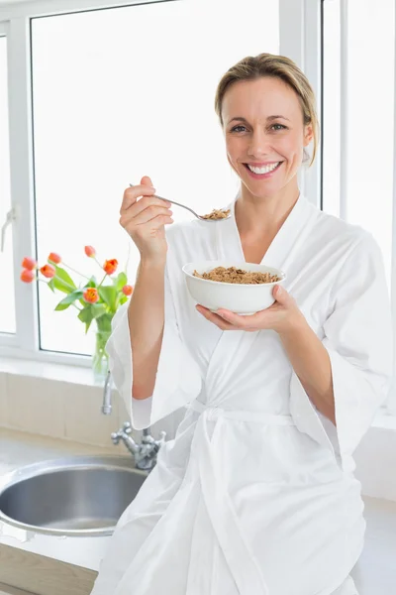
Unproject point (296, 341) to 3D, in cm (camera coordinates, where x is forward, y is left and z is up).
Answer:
(129, -18, -8)

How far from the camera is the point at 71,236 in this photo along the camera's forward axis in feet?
8.56

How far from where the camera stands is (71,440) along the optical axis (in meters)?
2.33

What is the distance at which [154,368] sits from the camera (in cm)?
151

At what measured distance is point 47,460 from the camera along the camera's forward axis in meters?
2.14

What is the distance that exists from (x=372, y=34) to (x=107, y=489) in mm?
1481

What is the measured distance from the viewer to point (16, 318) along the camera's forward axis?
2.70 m

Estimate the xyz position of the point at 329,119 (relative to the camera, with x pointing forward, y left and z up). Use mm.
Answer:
(1998, -366, 495)

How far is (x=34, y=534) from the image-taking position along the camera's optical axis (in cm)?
172

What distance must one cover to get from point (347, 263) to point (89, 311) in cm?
105

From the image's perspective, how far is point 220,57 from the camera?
2213 millimetres

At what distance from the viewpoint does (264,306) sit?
121 cm

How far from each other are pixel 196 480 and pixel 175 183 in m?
1.21

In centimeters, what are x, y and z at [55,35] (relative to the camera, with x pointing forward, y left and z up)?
(254, 50, 93)

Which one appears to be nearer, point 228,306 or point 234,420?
point 228,306

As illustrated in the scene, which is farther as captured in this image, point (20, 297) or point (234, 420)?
point (20, 297)

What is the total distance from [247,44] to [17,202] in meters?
1.03

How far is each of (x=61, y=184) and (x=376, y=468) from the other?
4.86ft

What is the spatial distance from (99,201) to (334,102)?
0.93 m

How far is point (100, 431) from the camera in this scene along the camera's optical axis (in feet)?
7.49

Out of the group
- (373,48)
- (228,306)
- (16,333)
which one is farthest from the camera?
(16,333)

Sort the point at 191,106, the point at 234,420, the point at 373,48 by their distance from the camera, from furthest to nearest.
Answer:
the point at 191,106, the point at 373,48, the point at 234,420

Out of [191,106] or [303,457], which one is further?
[191,106]
